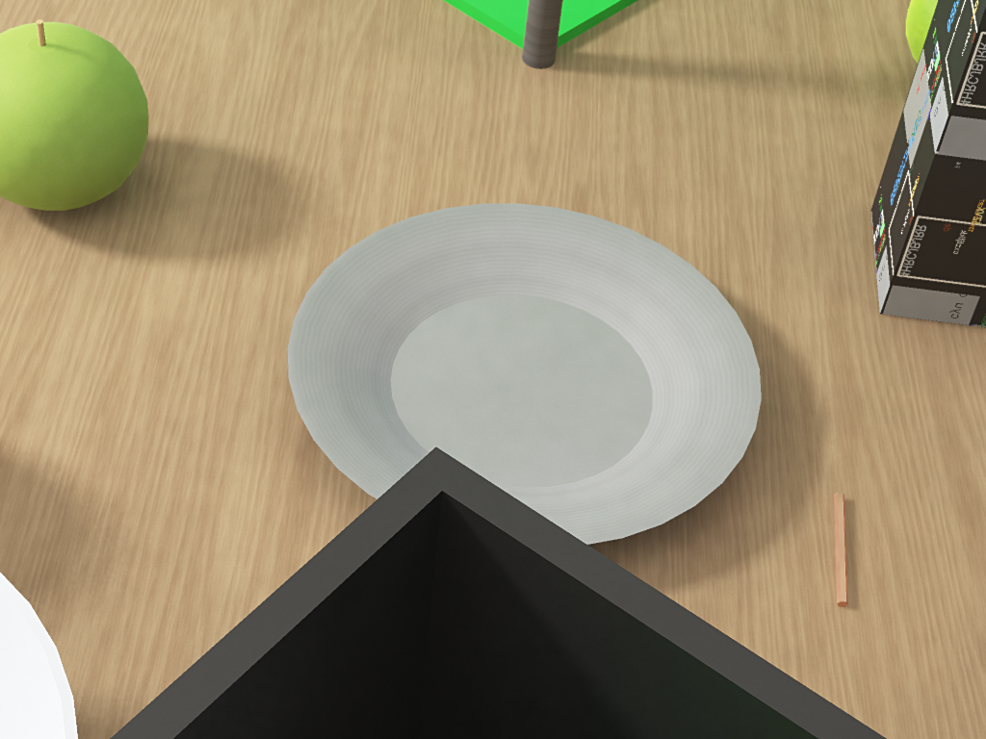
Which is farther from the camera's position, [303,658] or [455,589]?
[455,589]

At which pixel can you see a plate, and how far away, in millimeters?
(529, 365), 623 millimeters

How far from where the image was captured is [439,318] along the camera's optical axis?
0.636 m

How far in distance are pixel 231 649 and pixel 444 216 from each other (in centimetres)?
34.4

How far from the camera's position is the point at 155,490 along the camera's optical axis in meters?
0.574

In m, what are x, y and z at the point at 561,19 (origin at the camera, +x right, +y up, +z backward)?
(0.031, 0.158, -0.771)

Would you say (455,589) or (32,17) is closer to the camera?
(455,589)

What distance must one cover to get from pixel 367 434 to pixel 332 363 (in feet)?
0.112

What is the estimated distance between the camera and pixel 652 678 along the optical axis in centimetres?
35.3

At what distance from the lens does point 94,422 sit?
59.2 centimetres

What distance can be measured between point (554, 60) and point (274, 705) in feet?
1.517

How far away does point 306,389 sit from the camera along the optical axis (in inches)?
23.15

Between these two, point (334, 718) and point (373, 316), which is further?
point (373, 316)

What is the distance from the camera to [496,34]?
2.528ft

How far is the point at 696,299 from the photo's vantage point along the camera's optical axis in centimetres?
63.7

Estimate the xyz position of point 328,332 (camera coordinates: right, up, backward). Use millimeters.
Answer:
(-59, 13, -612)

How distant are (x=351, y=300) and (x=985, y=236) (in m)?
0.234

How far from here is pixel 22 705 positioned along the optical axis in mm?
461
